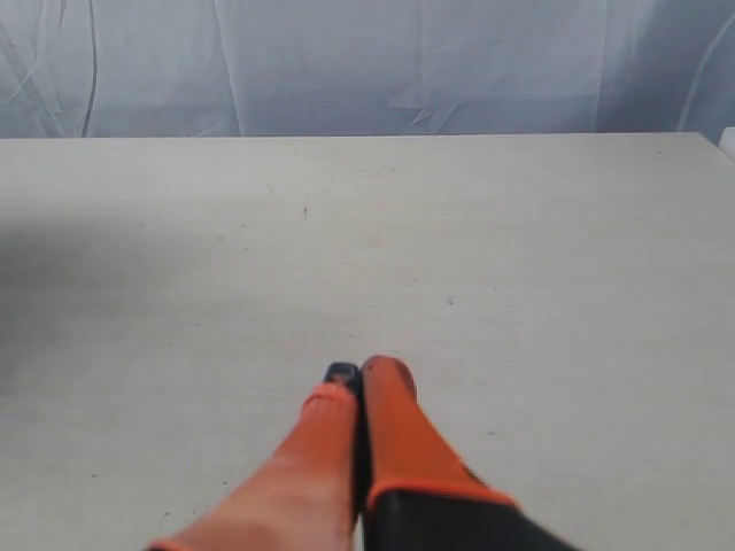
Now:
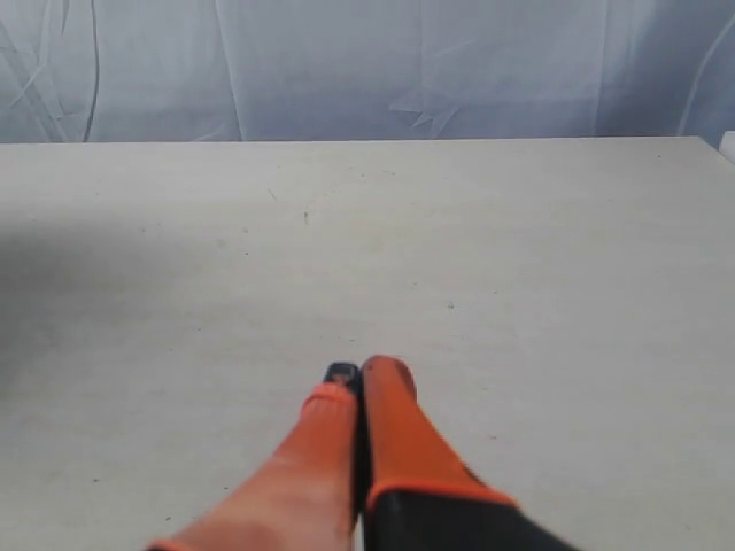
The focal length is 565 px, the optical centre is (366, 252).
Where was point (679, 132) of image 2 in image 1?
[679, 128]
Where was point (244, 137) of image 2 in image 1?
[242, 132]
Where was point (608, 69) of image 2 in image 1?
[607, 65]
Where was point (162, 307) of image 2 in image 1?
[160, 303]
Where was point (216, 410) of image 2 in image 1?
[214, 406]
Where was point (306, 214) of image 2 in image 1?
[304, 210]
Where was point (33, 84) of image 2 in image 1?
[31, 79]
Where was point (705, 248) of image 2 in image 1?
[705, 245]
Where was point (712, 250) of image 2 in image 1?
[712, 247]
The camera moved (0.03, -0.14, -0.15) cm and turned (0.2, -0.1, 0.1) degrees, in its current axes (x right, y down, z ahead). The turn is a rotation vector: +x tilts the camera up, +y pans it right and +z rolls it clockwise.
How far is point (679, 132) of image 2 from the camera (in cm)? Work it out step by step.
Match in image 1: (679, 128)
Lens distortion: small
With the camera's turn undone = (679, 128) rotated by (-0.2, 0.1, -0.1) degrees = (680, 129)
Shift in y = 129 − 132 = -3 px, too small to triangulate
Estimated depth ≈ 76.4 cm
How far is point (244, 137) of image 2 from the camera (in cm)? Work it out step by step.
Match in image 1: (242, 132)
Lens distortion: small
With the camera's turn undone = (242, 132) rotated by (-0.2, 0.1, -0.1) degrees = (243, 134)
Shift in y = 134 − 137 = -3 px, too small to triangulate
Estimated depth ≈ 79.0 cm
